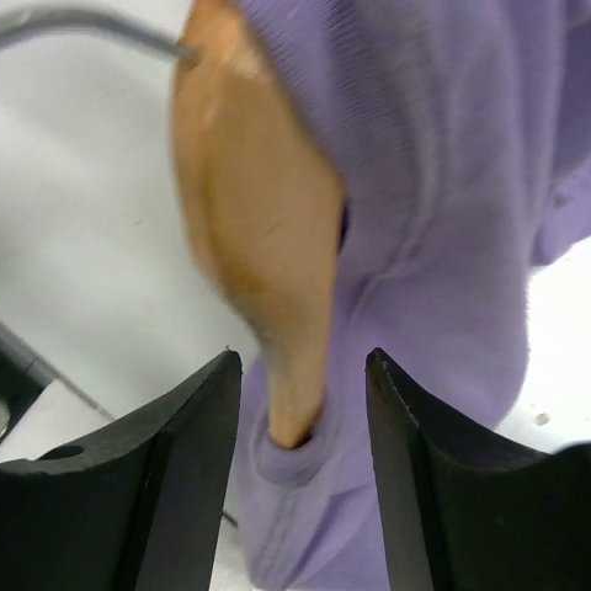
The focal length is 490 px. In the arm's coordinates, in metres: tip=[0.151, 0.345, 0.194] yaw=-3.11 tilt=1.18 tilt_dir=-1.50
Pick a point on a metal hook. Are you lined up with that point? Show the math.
Metal hook: pixel (70, 22)
Where the gripper would land if it went straight down: (338, 409)
Error right in the picture ≈ -0.219 m
Error up in the picture ≈ 0.323 m
Picture right, in the arm's axes = (cos(yaw), sin(yaw)) = (cos(-3.11), sin(-3.11)) = (-1.000, -0.032)
Picture up, in the arm's axes = (-sin(yaw), cos(yaw)) = (0.032, -1.000)
Move = error right × picture right + error up × picture up = -0.219 × (-1.000, -0.032) + 0.323 × (0.032, -1.000) = (0.229, -0.316) m
New position = tip + move = (0.151, 0.345) + (0.229, -0.316) = (0.380, 0.029) m
Length of the move = √(0.229² + (-0.316)²) = 0.390 m
Lined up (within 0.02 m)? 0.390 ≥ 0.02, so no
